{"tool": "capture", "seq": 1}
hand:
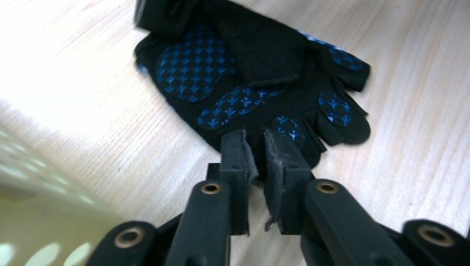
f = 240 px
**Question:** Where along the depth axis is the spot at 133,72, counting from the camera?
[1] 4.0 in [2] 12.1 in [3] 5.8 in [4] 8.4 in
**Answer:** 3

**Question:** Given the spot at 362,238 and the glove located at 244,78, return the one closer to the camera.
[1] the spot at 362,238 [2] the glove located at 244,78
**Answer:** 1

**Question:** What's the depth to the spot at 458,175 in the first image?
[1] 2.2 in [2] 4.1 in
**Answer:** 2

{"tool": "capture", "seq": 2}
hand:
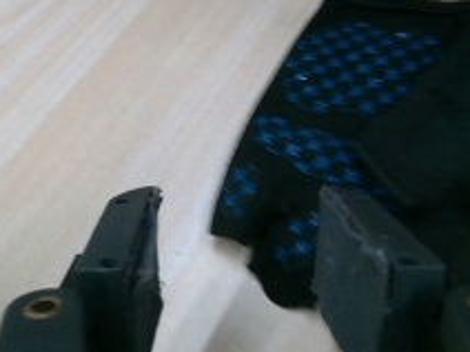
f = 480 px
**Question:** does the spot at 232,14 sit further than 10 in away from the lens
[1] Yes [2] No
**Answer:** 2

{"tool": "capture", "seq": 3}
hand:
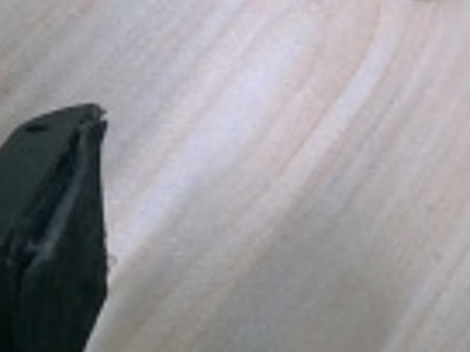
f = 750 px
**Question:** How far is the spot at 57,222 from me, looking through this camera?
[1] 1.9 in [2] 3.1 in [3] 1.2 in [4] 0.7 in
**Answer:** 2

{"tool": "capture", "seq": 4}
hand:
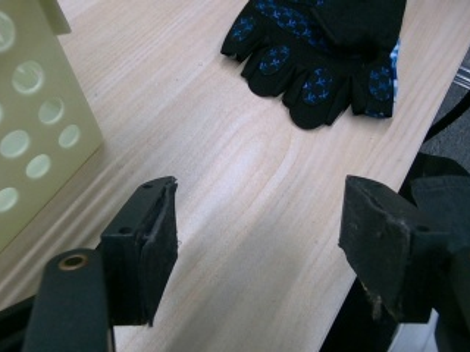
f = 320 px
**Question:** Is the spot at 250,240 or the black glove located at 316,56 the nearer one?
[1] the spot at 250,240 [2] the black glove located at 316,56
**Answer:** 1

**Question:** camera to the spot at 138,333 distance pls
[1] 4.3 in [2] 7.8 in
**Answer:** 1

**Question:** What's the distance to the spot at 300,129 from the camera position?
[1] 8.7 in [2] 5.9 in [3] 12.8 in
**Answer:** 2

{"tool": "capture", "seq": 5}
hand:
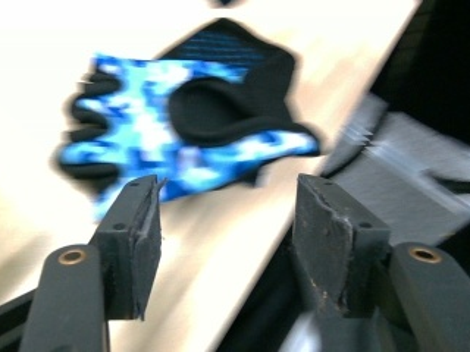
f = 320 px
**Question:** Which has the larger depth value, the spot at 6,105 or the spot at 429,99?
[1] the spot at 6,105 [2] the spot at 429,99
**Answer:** 2

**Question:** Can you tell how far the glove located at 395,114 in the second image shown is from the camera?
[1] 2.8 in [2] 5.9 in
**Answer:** 2

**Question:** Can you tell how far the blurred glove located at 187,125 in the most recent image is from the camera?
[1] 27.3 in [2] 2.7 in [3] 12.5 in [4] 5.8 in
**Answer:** 4

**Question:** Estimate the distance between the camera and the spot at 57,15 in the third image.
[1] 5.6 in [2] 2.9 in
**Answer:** 1

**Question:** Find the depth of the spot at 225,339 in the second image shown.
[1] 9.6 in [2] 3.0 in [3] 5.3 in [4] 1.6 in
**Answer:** 3

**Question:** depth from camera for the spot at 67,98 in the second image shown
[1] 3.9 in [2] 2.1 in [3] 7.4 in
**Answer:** 3

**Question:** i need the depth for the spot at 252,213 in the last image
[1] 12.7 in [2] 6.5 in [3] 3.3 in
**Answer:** 2

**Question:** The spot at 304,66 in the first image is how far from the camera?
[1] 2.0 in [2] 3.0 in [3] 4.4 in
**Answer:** 3

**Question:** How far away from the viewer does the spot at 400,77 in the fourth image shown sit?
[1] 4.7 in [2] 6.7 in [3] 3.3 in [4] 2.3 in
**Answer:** 2

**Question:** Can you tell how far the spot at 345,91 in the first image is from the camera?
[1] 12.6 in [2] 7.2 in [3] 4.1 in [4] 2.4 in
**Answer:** 3

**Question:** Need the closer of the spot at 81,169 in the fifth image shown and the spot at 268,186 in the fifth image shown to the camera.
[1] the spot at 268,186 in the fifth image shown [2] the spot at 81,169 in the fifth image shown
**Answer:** 2

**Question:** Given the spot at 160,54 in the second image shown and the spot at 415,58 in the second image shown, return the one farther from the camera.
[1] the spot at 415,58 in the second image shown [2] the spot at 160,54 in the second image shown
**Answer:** 2

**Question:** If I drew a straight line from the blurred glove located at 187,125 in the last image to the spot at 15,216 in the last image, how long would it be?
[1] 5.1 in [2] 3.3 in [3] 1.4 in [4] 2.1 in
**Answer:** 2

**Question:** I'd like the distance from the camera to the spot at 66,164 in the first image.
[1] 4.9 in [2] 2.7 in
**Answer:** 1

